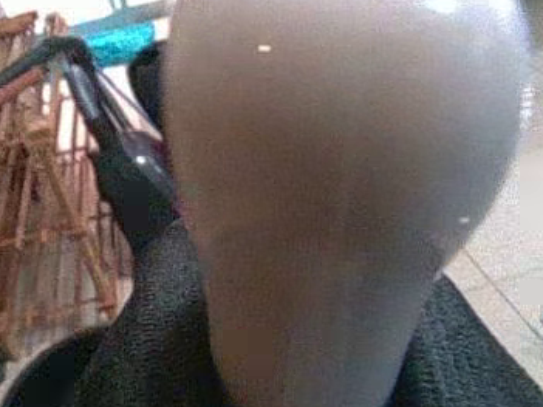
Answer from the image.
Given 4 inches, is the spot at pixel <368, 365> nearer the camera than that?
A: No
B: Yes
B
What's the z-distance of the spot at pixel <322, 362> from the camera?
A: 9.2 inches
B: 2.2 inches
C: 18.8 inches
D: 4.5 inches
B
Measure the spot at pixel <73, 217> to the spot at pixel <322, 362>, straight line.
A: 19.4 inches
B: 155.3 inches
C: 38.8 inches
D: 77.6 inches
C
What's the depth of the spot at pixel <22, 308> in this frame?
A: 23.5 inches
B: 49.2 inches
B
What's the distance from my viewpoint to the spot at pixel <149, 336>?
A: 2.6 inches
B: 1.2 inches
A
What's the depth to the spot at pixel <136, 164>?
A: 4.3 inches
B: 9.5 inches
C: 20.7 inches
D: 45.1 inches
D
